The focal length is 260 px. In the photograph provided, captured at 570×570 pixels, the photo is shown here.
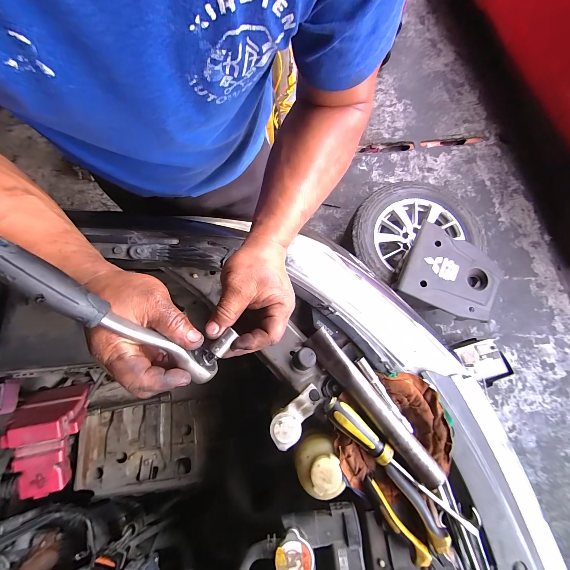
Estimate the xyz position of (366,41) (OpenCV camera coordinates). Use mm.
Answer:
(72, -214, 227)

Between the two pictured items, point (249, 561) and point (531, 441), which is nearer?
point (249, 561)

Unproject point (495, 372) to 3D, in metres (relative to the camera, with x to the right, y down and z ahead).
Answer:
(1.027, 0.428, 1.262)

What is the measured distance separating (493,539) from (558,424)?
1.586 metres

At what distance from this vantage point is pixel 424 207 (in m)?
1.482

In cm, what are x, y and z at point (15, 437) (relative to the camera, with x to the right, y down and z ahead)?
(-34.3, 19.5, 32.9)

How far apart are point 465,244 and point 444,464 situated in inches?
48.77

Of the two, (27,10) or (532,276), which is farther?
(532,276)

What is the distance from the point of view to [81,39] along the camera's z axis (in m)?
0.161

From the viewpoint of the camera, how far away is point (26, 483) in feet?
1.091

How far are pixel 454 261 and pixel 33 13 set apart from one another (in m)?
1.435

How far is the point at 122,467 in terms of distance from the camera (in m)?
0.512

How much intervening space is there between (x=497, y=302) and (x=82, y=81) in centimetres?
199.9

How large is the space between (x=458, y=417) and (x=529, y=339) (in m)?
1.577

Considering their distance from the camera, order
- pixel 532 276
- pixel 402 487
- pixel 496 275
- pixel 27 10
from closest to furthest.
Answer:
pixel 27 10, pixel 402 487, pixel 496 275, pixel 532 276

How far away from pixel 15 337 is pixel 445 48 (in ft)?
9.675

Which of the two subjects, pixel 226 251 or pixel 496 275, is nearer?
pixel 226 251

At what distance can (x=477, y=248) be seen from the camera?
132.5cm

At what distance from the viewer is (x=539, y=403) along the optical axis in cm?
137.2

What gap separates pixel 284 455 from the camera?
48.8 cm

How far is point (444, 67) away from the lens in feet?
6.354

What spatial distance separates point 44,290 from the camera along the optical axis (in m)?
0.174

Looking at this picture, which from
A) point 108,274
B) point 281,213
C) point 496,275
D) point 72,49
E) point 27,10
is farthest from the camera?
point 496,275
